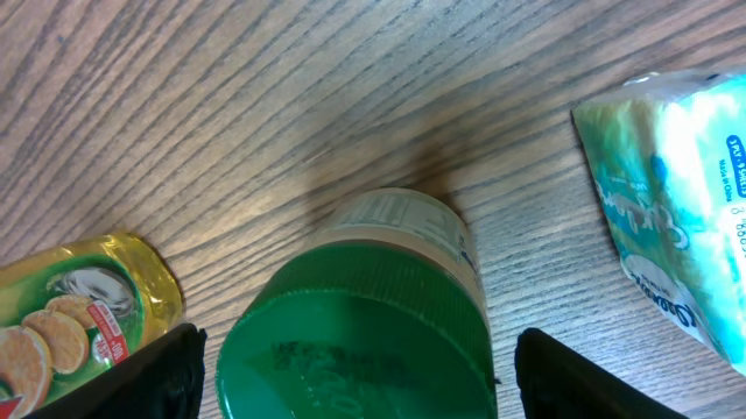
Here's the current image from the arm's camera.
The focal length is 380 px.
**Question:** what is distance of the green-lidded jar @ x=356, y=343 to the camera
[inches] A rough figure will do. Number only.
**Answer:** 3

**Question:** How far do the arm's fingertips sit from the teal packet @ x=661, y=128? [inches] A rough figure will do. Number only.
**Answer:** 3

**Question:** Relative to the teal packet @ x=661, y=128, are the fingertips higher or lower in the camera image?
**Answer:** lower

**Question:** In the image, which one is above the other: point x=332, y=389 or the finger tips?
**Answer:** the finger tips

